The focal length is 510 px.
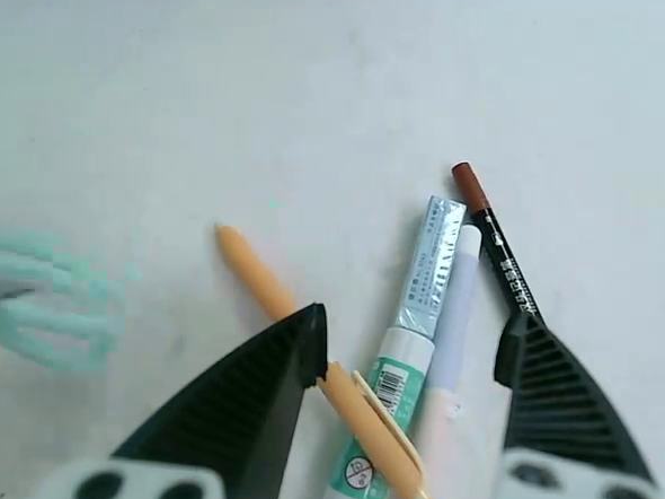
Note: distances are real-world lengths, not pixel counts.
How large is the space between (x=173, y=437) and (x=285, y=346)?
0.036 m

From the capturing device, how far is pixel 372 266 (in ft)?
0.713

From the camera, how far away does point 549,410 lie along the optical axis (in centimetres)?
9.2

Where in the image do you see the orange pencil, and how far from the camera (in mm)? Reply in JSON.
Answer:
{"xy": [275, 295], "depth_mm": 201}

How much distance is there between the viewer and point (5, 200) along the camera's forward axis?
218 millimetres

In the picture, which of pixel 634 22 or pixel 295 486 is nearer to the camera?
pixel 295 486

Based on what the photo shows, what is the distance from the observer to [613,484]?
0.074 meters

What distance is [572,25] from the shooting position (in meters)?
0.276

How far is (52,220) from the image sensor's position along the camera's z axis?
0.216 metres

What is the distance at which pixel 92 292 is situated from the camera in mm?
206

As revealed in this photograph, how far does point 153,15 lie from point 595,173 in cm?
23.2

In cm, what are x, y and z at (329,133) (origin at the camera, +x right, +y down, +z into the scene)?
(-0.1, -5.5, 24.0)

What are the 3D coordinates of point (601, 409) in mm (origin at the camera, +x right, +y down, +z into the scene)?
(48, 29, 91)

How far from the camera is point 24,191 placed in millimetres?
220

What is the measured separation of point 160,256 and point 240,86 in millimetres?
91

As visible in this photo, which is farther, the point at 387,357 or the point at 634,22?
the point at 634,22

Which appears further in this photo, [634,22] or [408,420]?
[634,22]

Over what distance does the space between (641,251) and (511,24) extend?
5.42 inches
